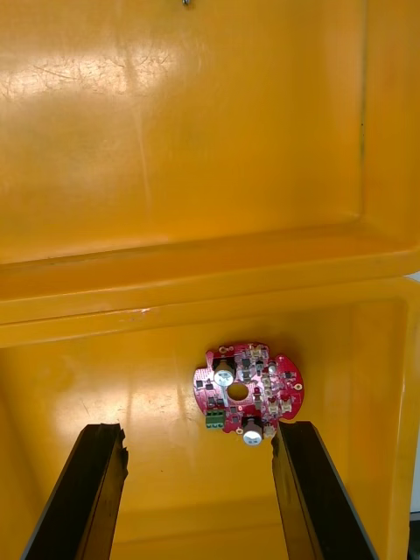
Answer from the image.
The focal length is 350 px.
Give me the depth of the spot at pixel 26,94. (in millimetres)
219 millimetres
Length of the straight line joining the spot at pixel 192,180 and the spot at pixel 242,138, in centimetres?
4.4 centimetres
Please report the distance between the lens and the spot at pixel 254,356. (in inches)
10.8 inches
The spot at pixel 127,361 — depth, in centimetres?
28.3 centimetres
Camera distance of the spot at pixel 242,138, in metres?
0.232 metres
